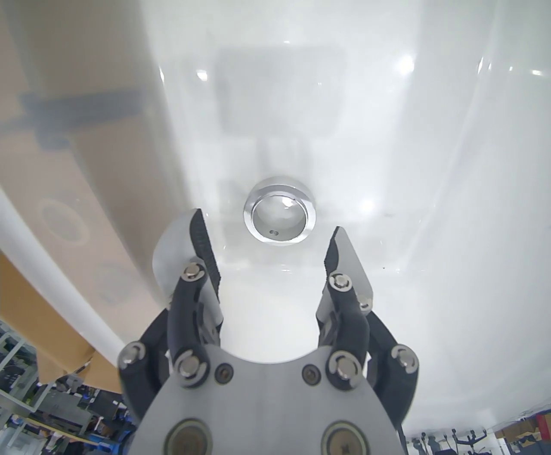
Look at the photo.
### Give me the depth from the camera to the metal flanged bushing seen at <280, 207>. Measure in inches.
About 5.5 in.

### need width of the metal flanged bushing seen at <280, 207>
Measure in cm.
About 4.6 cm.

